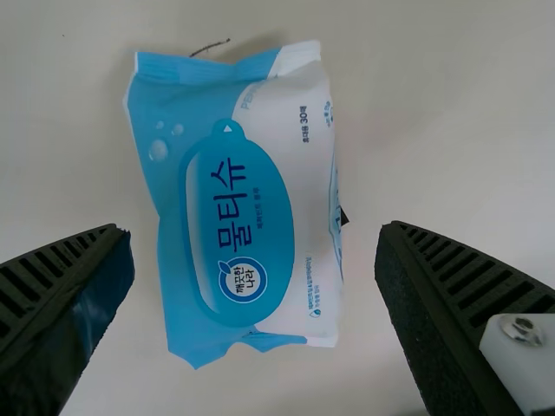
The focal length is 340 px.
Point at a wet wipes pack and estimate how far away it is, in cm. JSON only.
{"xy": [234, 139], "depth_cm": 12.4}
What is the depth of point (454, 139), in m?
0.176
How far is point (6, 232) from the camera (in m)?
0.187
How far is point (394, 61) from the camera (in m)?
0.169
